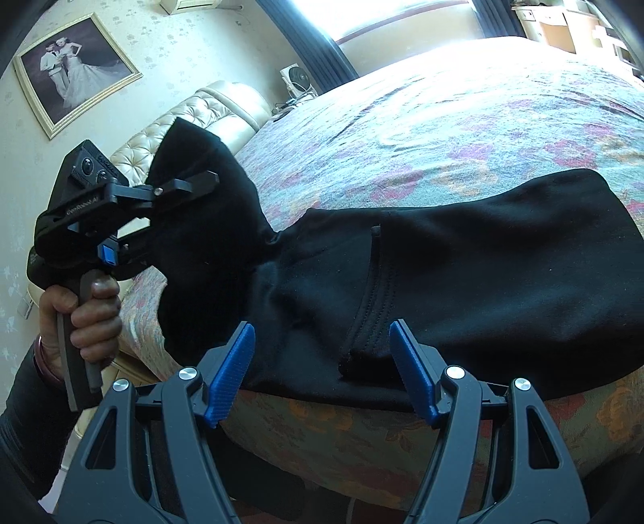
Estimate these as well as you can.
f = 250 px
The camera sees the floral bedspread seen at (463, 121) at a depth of 333 millimeters.
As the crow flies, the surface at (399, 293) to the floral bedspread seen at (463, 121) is 354 millimeters.
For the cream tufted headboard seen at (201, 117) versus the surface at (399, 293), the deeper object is the cream tufted headboard seen at (201, 117).
